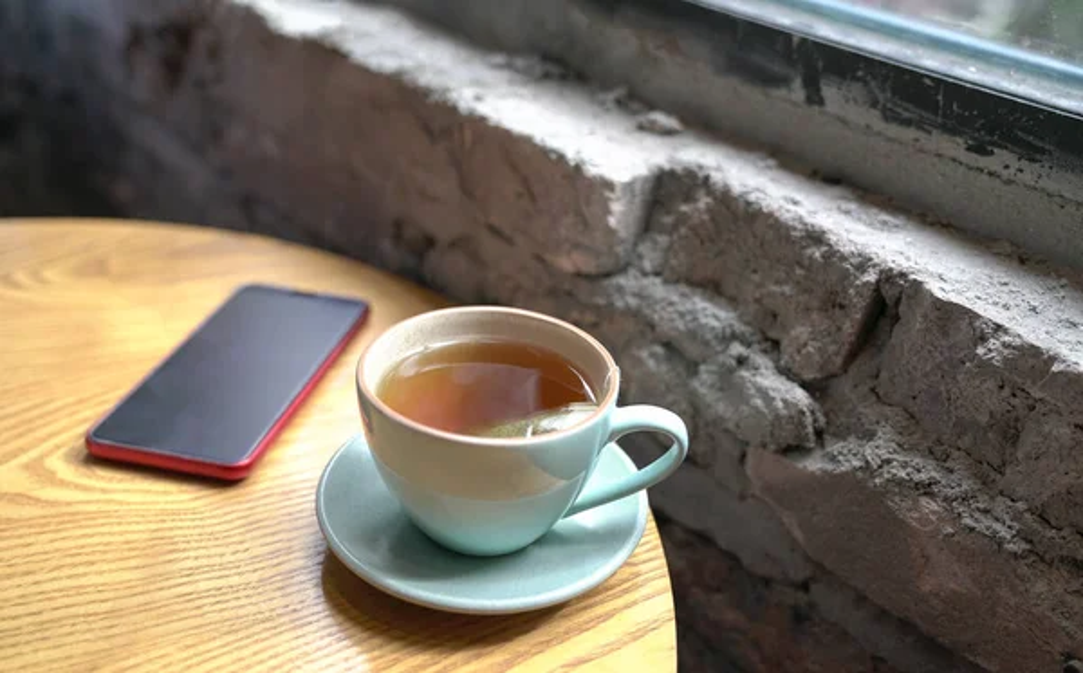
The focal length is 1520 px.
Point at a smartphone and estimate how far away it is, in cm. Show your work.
Location: (231, 383)
Edges: (109, 459), (358, 300)
Size in pixels = sqrt((358 - 109)**2 + (459 - 300)**2) = 295 px
Actual size ~ 14.9 cm
Distance from the camera = focal length * actual size / size in pixels = 1520 * 14.9 / 295 = 76.8 cm
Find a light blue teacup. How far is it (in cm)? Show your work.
Location: (502, 470)
Edges: (365, 426), (683, 459)
Size in pixels = sqrt((683 - 365)**2 + (459 - 426)**2) = 320 px
Actual size ~ 13.4 cm
Distance from the camera = focal length * actual size / size in pixels = 1520 * 13.4 / 320 = 63.6 cm
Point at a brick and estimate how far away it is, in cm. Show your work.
Location: (769, 269)
Edges: (661, 179), (860, 340)
Size in pixels = sqrt((860 - 661)**2 + (340 - 179)**2) = 256 px
Actual size ~ 13.1 cm
Distance from the camera = focal length * actual size / size in pixels = 1520 * 13.1 / 256 = 77.8 cm
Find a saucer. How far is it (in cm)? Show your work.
Location: (472, 576)
Edges: (320, 525), (630, 554)
Size in pixels = sqrt((630 - 320)**2 + (554 - 525)**2) = 311 px
Actual size ~ 13.6 cm
Distance from the camera = focal length * actual size / size in pixels = 1520 * 13.6 / 311 = 66.5 cm
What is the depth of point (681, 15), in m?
0.884
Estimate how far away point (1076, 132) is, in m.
0.723
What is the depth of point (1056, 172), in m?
0.734
